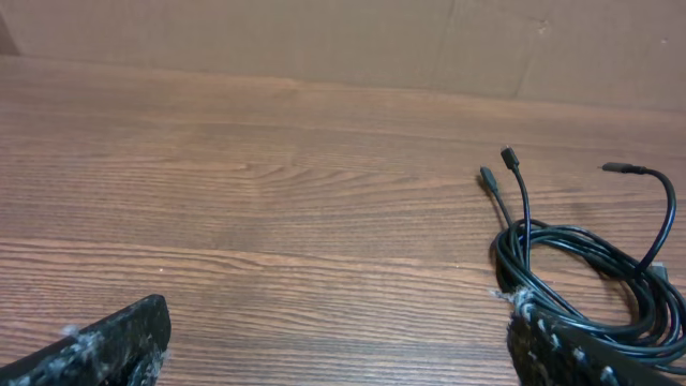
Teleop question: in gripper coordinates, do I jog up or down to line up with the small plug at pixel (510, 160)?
down
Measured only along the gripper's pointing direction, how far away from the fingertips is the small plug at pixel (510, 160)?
26.0 centimetres
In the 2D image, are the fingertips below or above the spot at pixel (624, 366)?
above
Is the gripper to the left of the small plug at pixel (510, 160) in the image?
yes
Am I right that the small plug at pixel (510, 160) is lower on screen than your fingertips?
no
